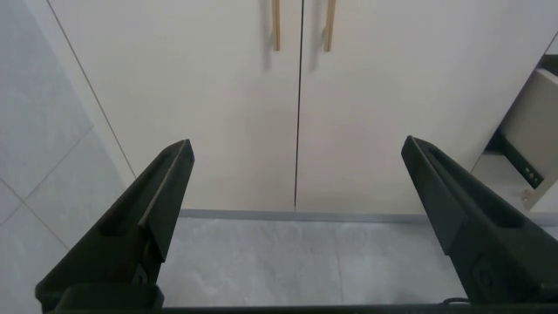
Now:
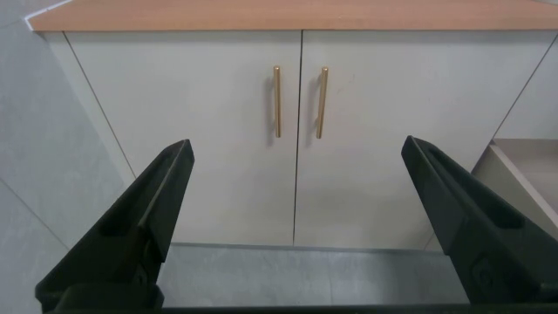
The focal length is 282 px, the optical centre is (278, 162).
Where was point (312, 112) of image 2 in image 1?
[319, 16]
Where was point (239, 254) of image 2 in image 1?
[233, 225]
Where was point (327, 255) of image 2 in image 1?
[333, 226]
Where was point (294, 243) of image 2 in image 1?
[296, 209]
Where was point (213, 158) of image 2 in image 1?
[198, 88]
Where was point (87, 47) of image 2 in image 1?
out of view
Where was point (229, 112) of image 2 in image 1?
[217, 18]
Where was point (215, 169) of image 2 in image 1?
[202, 104]
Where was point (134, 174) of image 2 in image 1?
[106, 113]
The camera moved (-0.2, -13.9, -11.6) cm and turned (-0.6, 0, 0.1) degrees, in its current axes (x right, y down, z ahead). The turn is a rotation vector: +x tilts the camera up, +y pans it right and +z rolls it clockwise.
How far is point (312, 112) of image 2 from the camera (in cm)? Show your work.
Same point in image 1: (319, 16)
Lens distortion: small
Corrected for the turn = (319, 16) rotated by (0.6, 0, -0.1) degrees = (319, 12)
Shift in y = 12 - 112 = -100 px
Pixels from centre = 12 - 162 = -150 px
Depth = (focal length * move down - pixels from centre * move ahead) / shift = (282 * (-13.9) - (-150) * (-11.6)) / (-100) = (-3919.8 - 1740) / (-100) = -5659.8 / (-100) = 56.6 cm
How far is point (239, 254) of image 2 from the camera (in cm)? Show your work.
Same point in image 1: (233, 225)
Lens distortion: small
Corrected for the turn = (233, 225) rotated by (0.6, 0, -0.1) degrees = (233, 222)
Shift in y = 222 - 254 = -32 px
Pixels from centre = 222 - 162 = 60 px
Depth = (focal length * move down - pixels from centre * move ahead) / shift = (282 * (-13.9) - 60 * (-11.6)) / (-32) = (-3919.8 - (-696)) / (-32) = -3223.8 / (-32) = 100.7 cm
